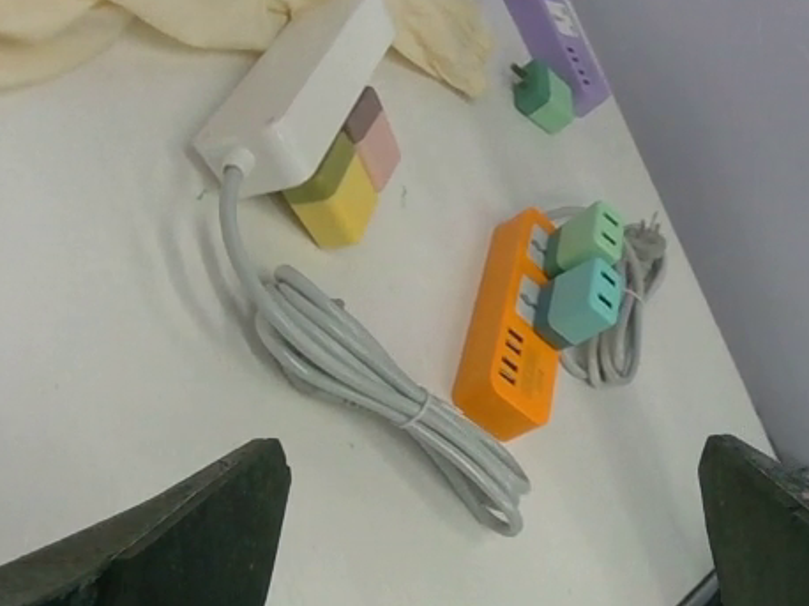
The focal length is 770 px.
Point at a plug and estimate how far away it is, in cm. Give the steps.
Location: (539, 94)
Edges: (513, 68), (568, 122)
Apparent size = √((568 - 513)² + (122 - 68)²) = 77 px
Actual size ≈ 6.2 cm
Distance = focal length × actual size / apparent size = 770 × 6.2 / 77 = 62.0 cm
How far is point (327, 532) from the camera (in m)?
0.34
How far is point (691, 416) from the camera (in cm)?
62.8
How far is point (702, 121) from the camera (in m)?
0.80
